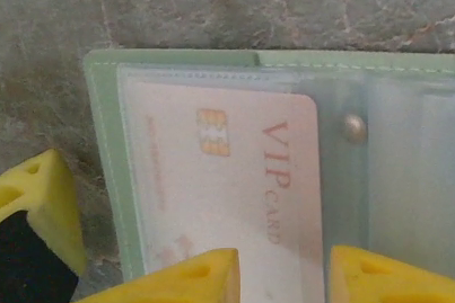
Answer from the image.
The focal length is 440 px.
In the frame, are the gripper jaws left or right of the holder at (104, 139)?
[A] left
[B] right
[B] right
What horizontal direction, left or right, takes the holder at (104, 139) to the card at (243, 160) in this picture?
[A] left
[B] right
[B] right
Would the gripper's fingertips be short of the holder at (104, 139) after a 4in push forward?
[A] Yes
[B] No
[B] No
